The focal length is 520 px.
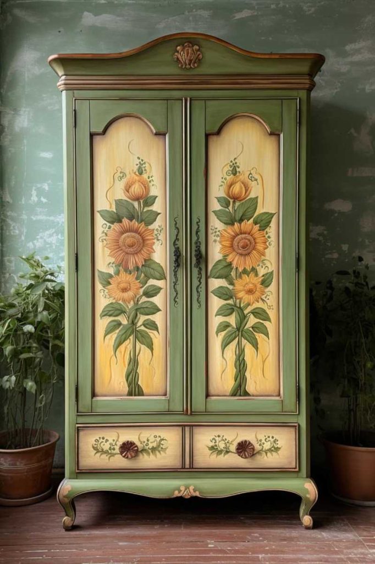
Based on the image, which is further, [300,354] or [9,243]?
[9,243]

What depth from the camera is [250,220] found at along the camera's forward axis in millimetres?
2525

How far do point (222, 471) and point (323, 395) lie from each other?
1001 millimetres

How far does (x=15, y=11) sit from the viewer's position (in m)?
3.19

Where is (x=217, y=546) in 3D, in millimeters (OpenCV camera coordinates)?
(138, 1213, 2379)

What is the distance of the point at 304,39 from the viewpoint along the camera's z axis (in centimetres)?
317

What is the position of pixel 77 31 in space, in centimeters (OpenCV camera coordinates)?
(-68, -154, 319)

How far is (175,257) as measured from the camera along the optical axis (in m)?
2.52

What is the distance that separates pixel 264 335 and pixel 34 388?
123 centimetres

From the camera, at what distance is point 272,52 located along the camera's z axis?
126 inches

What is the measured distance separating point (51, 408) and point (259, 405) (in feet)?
4.61

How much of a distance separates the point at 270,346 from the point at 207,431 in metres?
0.52

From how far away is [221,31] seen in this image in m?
3.17

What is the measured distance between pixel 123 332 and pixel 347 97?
6.58ft

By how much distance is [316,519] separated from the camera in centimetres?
266

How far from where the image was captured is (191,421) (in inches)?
99.7

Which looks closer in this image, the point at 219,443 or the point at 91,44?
the point at 219,443

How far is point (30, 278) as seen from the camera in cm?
288

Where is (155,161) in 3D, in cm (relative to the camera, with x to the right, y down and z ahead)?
(-16, -58, 252)

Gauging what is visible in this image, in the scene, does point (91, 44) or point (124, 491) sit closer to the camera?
point (124, 491)

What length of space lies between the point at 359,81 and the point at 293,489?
7.85 feet
